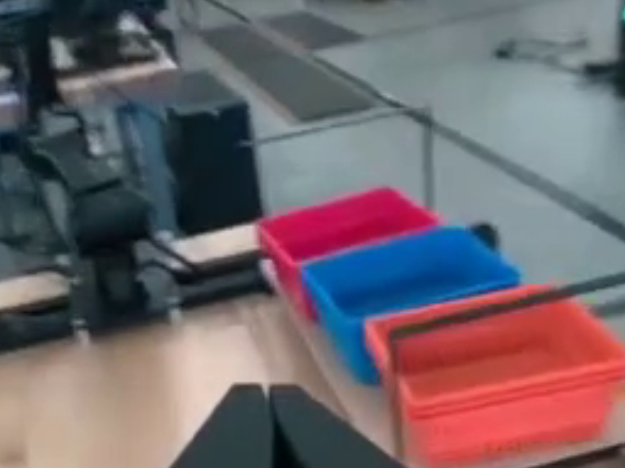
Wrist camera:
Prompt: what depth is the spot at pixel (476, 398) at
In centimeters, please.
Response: 54.8 centimeters

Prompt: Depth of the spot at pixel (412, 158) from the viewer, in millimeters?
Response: 3492 millimeters

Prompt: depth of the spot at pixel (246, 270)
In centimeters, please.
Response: 96.9 centimeters

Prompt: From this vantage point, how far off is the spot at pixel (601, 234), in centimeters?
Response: 277.9 centimeters

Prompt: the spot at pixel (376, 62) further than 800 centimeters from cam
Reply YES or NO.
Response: NO

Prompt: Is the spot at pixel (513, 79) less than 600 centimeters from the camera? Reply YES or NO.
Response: YES

